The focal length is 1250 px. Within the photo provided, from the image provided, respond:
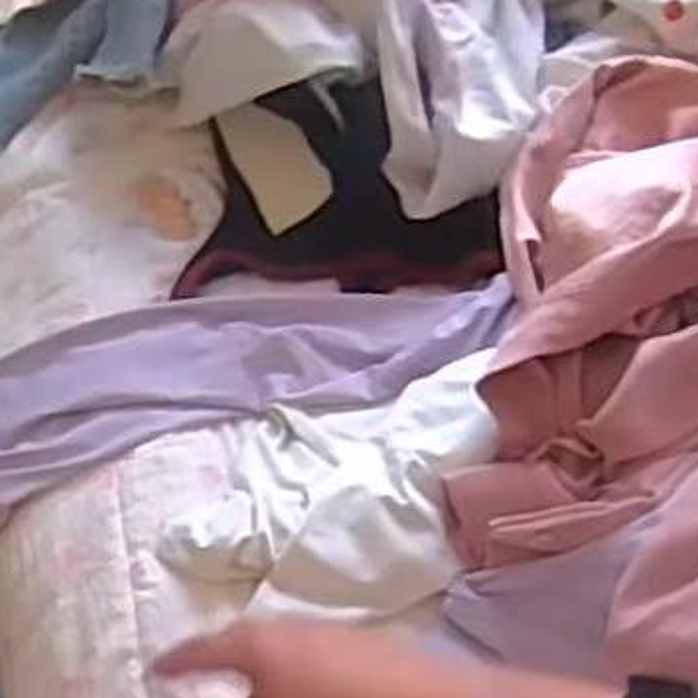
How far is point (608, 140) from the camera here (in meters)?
0.69

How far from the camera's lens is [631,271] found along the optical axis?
24.16 inches

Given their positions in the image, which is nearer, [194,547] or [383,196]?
[194,547]

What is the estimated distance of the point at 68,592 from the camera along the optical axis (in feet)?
2.00

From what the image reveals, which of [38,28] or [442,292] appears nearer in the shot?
[442,292]

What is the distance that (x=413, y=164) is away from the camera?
704mm

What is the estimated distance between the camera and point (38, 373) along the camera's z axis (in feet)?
2.26

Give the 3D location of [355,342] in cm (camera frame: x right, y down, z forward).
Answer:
(0.3, -0.3, 69.4)

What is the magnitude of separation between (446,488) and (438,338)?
0.308ft

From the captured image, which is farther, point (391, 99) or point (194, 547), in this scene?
point (391, 99)

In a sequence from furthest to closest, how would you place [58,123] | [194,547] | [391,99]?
1. [58,123]
2. [391,99]
3. [194,547]

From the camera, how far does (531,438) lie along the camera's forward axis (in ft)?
2.04

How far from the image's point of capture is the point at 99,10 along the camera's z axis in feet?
2.60

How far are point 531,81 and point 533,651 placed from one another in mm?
345

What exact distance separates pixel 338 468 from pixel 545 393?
0.11 metres

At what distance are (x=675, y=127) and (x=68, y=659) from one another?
427 millimetres

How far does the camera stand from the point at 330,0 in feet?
2.47

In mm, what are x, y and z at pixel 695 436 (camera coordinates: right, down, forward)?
(162, 42, 592)

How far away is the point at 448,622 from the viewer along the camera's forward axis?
612 mm

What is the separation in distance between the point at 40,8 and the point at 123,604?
432 millimetres

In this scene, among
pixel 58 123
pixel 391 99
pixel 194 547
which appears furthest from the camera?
pixel 58 123

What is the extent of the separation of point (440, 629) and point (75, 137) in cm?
39.4

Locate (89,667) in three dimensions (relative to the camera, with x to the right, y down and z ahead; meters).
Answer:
(-0.125, 0.153, 0.584)
